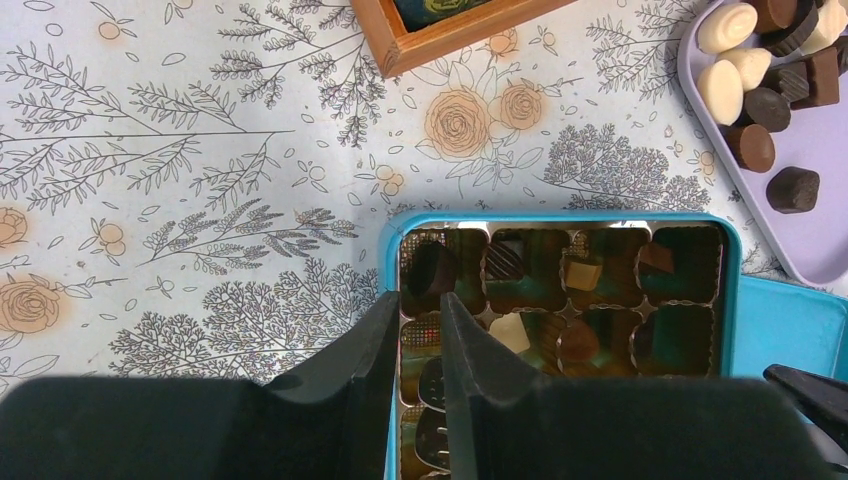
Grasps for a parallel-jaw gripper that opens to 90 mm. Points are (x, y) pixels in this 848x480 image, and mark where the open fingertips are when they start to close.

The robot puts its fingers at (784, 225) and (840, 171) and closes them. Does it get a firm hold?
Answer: No

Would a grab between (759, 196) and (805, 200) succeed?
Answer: Yes

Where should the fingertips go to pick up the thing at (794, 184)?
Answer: [[757, 213], [815, 160]]

